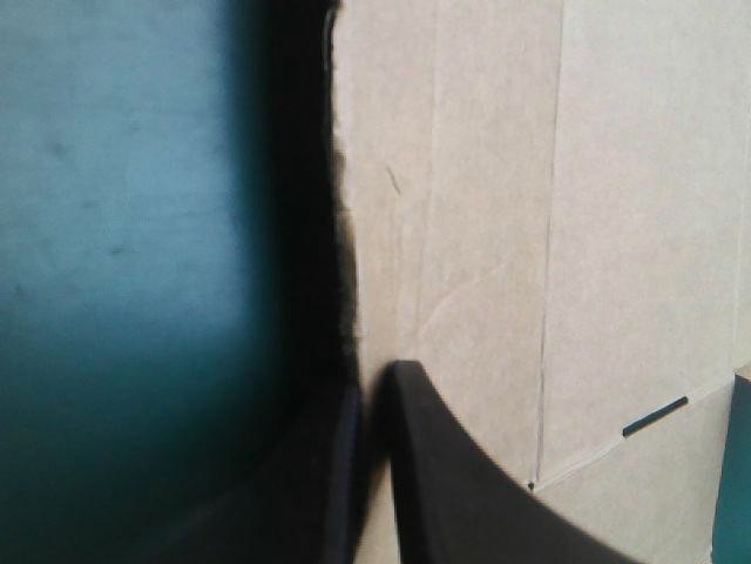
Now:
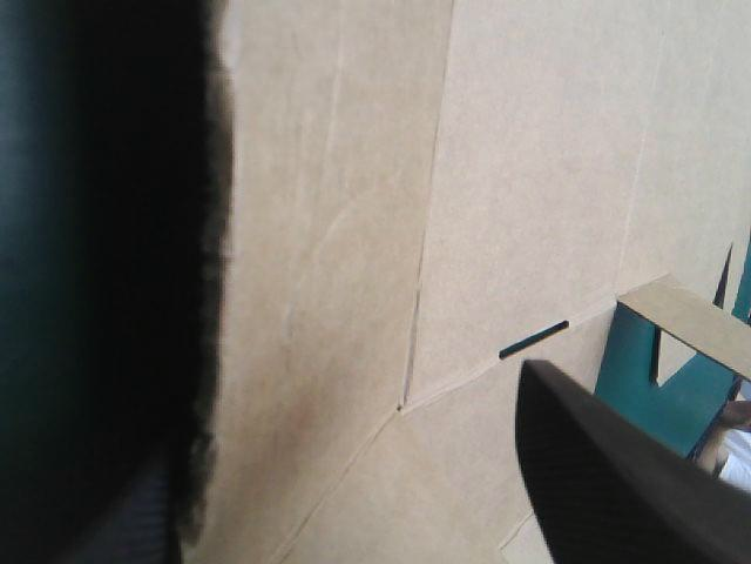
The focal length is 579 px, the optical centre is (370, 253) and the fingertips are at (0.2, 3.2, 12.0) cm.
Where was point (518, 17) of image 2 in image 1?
[612, 119]
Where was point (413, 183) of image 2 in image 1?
[523, 273]
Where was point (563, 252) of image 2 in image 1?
[675, 327]
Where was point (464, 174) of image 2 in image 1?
[575, 261]
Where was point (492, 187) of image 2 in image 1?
[602, 270]
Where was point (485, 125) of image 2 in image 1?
[591, 215]
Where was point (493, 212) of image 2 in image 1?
[605, 293]
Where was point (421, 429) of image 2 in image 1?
[555, 507]
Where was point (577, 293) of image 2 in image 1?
[694, 368]
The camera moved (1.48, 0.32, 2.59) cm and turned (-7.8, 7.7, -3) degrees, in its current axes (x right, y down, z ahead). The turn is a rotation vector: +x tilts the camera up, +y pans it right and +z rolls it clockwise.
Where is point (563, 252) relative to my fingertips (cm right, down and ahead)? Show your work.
In image 1: (675, 327)
Lens distortion: small, but there's too little parallax to triangulate reliably
Estimated depth ≈ 25.1 cm
Right of the camera = (x - centre x) × depth / focal length = (563 - 370) × 25.1 / 579 = 8.4 cm
Down from the camera = (y - centre y) × depth / focal length = (252 - 253) × 25.1 / 579 = 0.0 cm
From the fingertips = (right, down, depth) - fingertips = (8.4, 0.0, 25.1) - (0.2, 3.2, 12.0) = (8.2, -3.2, 13.1) cm
Would closing now pinch that exact spot? no
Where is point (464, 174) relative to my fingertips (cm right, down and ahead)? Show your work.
In image 1: (575, 261)
Lens distortion: small
Without the rotation = (575, 261) rotated by (7.8, -7.7, 3) degrees = (493, 191)
Shift in x = 493 - 464 = 29 px
Pixels from centre = 493 - 370 = 123 px
Depth = (focal length × move right - pixels from centre × move ahead) / shift = (579 × 1.48 - 123 × 2.59) / 29 = (856.92 - 318.57) / 29 = 538.35 / 29 = 18.6 cm
Right of the camera = (x - centre x) × depth / focal length = (464 - 370) × 18.6 / 579 = 3.0 cm
Down from the camera = (y - centre y) × depth / focal length = (174 - 253) × 18.6 / 579 = -2.5 cm
From the fingertips = (right, down, depth) - fingertips = (3.0, -2.5, 18.6) - (0.2, 3.2, 12.0) = (2.8, -5.7, 6.6) cm
Would closing now pinch that exact spot? no
